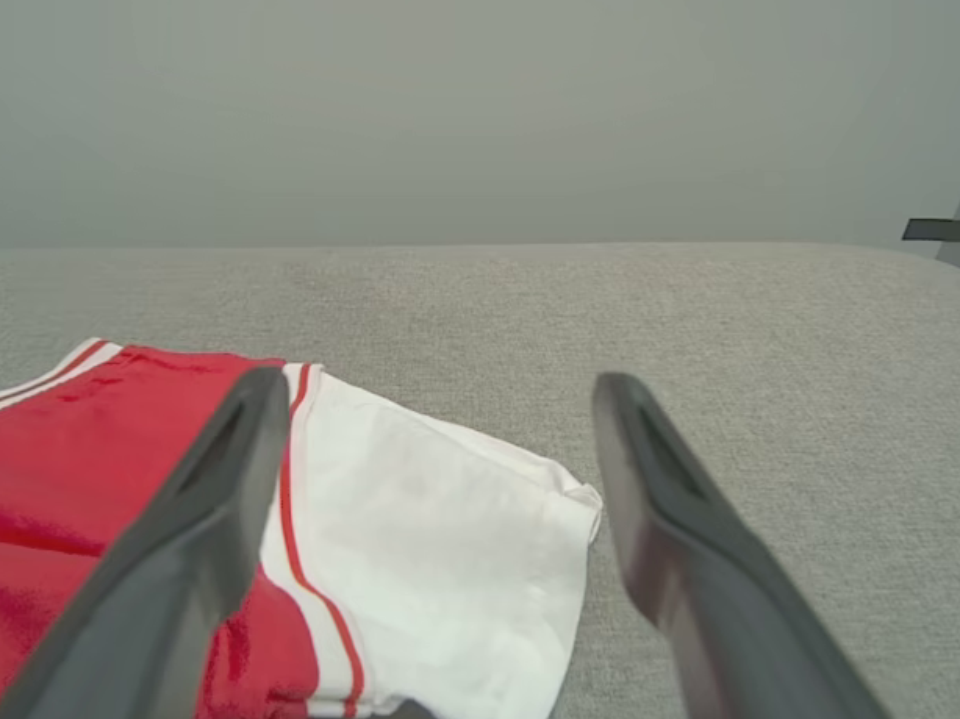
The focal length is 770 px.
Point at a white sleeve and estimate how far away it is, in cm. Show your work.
Pixel: (446, 521)
Edges: (288, 532), (575, 625)
Apparent size = sqrt((575 - 288)^2 + (625 - 532)^2) = 302 px
Actual size ≈ 8.8 cm
Distance from the camera = focal length * actual size / apparent size = 770 * 8.8 / 302 = 22.4 cm
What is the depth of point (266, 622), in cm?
20.0
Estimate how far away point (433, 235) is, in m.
0.606
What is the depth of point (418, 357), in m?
0.318
